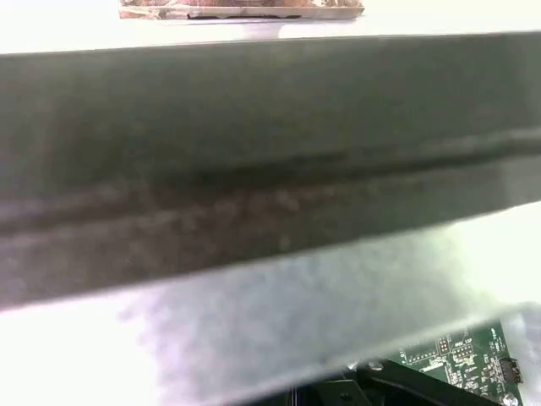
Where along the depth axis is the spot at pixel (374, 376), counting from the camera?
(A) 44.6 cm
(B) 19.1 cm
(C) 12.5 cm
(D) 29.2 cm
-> (C) 12.5 cm
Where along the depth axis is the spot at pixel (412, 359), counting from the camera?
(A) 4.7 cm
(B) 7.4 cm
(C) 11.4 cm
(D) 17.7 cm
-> (D) 17.7 cm
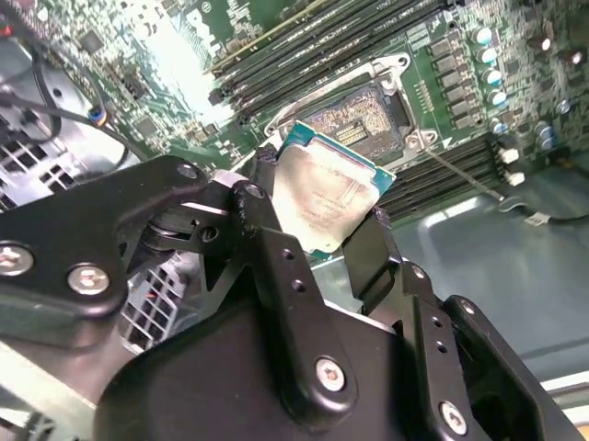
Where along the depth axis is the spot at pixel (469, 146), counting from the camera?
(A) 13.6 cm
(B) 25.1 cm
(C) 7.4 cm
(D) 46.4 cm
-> (B) 25.1 cm
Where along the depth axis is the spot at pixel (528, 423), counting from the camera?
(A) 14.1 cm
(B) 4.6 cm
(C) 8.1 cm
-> (C) 8.1 cm
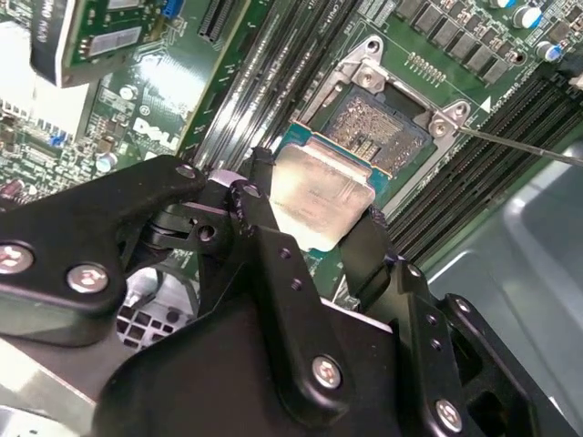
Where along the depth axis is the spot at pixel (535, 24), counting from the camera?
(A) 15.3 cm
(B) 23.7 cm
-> (A) 15.3 cm
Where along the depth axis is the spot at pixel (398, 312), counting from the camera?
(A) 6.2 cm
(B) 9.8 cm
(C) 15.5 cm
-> (B) 9.8 cm
